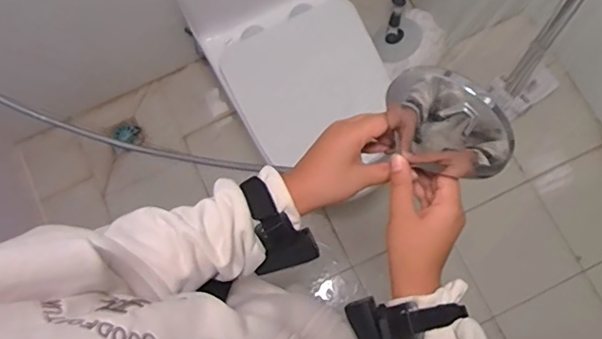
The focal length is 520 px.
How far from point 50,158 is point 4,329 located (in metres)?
1.423

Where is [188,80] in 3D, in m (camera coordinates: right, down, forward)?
(-0.359, -0.284, 1.660)

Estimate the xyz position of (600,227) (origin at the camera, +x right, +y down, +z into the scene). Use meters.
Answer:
(0.910, 0.177, 1.575)

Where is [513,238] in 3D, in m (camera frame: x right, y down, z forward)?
(0.643, 0.208, 1.572)

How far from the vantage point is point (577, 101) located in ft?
5.497

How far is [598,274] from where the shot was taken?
5.044 ft

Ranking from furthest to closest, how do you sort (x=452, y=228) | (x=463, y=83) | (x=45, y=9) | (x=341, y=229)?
1. (x=341, y=229)
2. (x=45, y=9)
3. (x=452, y=228)
4. (x=463, y=83)

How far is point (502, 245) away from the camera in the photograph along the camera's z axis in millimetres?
1574

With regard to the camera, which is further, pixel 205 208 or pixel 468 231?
pixel 468 231

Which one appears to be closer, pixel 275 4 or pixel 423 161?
pixel 423 161

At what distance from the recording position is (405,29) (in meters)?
1.587

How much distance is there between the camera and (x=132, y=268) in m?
0.415

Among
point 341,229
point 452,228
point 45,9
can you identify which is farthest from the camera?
point 341,229

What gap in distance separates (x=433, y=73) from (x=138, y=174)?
131.2 cm

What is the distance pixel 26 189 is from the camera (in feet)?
5.068

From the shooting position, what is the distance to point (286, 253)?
21.52 inches

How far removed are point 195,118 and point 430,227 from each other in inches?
49.90

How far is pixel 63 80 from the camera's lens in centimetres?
141.3

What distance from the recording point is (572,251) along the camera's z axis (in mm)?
1562

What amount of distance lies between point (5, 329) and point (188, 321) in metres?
0.113

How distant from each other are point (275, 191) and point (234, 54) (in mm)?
838

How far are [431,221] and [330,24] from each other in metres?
0.812

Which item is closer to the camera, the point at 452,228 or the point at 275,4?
the point at 452,228
